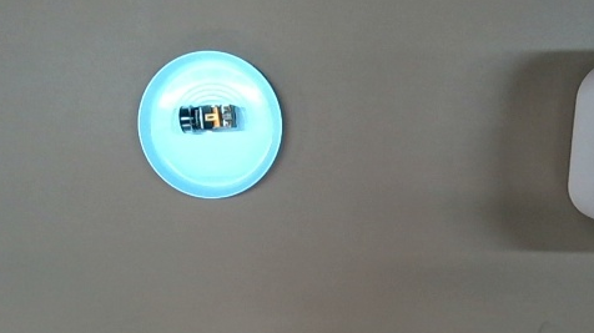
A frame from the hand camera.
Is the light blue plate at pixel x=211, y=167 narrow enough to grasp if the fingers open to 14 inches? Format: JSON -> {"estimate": true}
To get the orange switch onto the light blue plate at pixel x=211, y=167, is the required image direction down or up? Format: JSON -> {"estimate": "down"}
